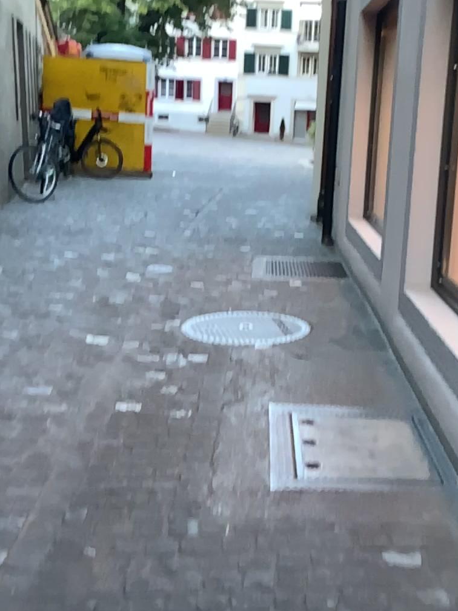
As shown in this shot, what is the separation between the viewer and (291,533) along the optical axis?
283 cm

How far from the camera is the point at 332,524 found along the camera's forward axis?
114 inches

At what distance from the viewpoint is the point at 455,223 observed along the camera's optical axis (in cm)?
470

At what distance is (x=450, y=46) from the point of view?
456cm

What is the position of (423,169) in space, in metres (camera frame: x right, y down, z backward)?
(0.99, -0.69, -4.85)

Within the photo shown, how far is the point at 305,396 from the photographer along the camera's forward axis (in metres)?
4.14

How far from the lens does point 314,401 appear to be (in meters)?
4.08

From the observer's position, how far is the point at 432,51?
4730 millimetres

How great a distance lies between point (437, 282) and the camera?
481cm

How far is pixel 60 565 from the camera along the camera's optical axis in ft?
8.80

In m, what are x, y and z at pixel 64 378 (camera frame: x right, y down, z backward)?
(-0.72, 0.32, -4.34)
